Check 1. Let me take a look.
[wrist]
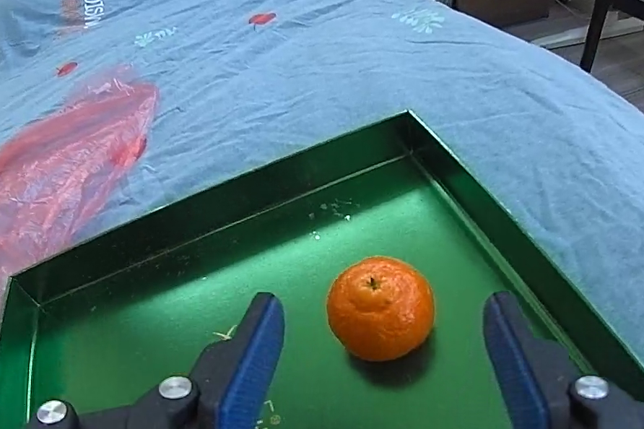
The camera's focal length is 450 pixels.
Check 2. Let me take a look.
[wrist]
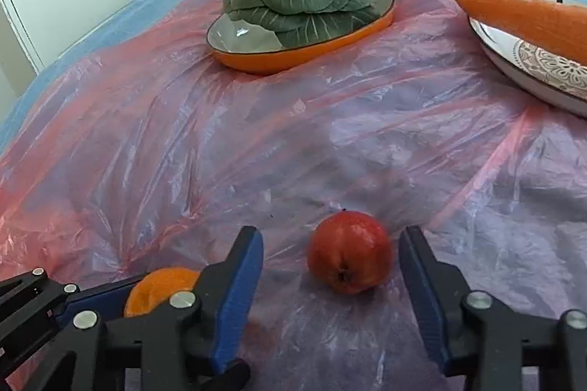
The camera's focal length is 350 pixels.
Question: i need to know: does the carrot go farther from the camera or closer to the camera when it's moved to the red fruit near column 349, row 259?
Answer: closer

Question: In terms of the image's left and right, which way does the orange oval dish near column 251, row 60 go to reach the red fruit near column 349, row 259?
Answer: right

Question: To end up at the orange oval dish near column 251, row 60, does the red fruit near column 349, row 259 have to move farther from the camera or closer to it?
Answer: farther

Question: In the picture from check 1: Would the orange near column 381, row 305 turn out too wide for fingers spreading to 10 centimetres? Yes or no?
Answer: no

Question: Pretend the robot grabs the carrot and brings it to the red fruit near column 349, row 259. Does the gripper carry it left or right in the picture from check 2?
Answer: left

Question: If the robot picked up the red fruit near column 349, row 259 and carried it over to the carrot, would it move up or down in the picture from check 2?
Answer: up

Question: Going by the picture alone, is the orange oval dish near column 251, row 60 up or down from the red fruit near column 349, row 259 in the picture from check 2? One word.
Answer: up

